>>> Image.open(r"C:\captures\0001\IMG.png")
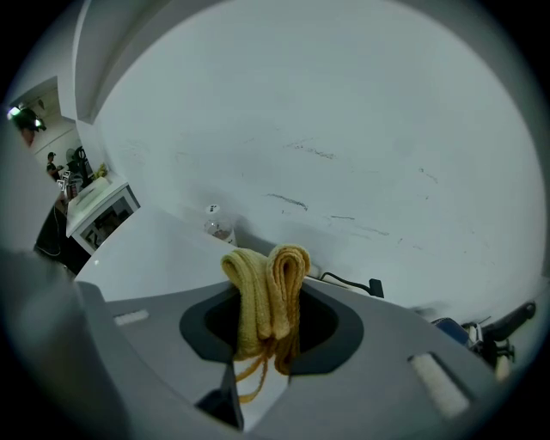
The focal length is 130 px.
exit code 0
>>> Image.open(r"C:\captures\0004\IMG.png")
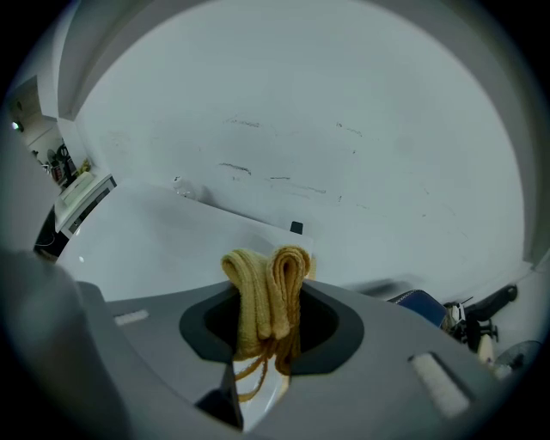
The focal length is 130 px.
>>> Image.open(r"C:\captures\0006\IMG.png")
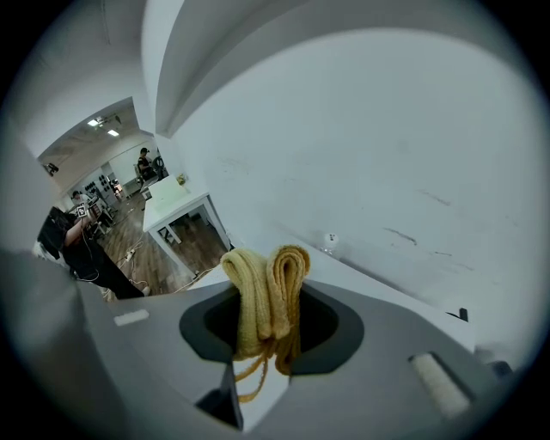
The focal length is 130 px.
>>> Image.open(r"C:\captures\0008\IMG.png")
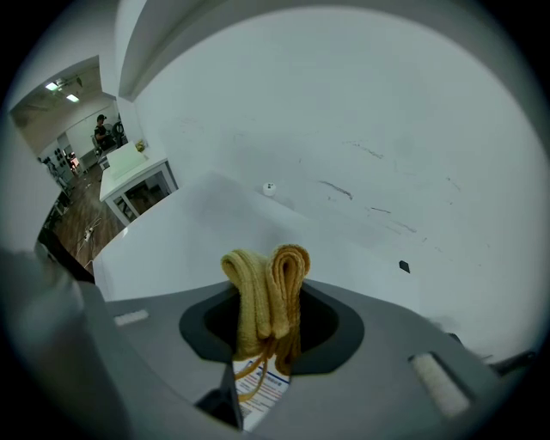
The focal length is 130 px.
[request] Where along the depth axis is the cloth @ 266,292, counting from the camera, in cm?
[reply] 8.1
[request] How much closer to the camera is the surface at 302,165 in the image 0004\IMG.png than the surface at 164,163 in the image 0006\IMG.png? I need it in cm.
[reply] 125.0
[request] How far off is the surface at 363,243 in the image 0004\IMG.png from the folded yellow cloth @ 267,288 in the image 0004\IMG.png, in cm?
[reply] 35.4
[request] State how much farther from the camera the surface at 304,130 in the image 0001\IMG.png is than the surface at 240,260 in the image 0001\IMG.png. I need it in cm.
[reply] 6.6
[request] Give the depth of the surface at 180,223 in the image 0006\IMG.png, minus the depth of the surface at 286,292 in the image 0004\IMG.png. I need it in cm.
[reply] 202.7
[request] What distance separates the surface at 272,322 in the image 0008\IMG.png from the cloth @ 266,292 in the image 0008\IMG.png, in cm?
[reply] 2.2
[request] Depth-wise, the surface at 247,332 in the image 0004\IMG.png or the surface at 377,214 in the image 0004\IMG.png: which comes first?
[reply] surface at 247,332 in the image 0004\IMG.png
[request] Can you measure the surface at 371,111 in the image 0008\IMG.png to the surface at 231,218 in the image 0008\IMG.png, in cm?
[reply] 27.9
